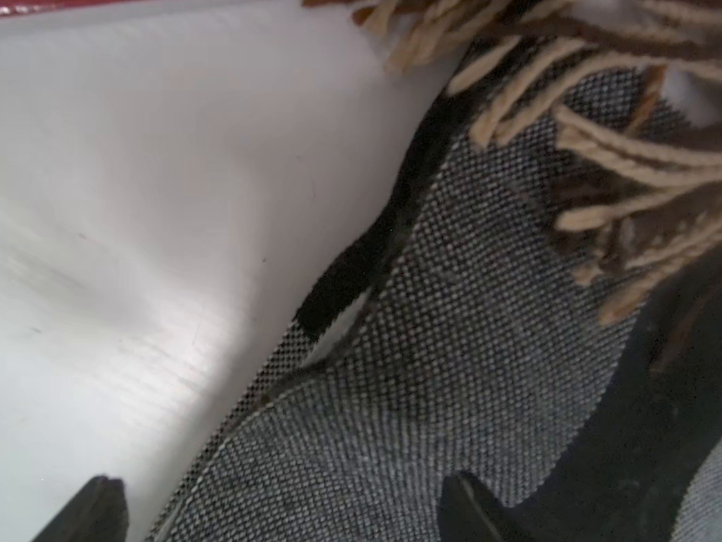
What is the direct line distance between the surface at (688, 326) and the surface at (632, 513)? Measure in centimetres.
6.5
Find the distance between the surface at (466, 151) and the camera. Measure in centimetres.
11.4
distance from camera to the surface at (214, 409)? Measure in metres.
0.137
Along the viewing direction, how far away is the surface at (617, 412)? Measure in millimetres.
159
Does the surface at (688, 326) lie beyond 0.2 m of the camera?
No.
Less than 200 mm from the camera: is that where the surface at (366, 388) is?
Yes.
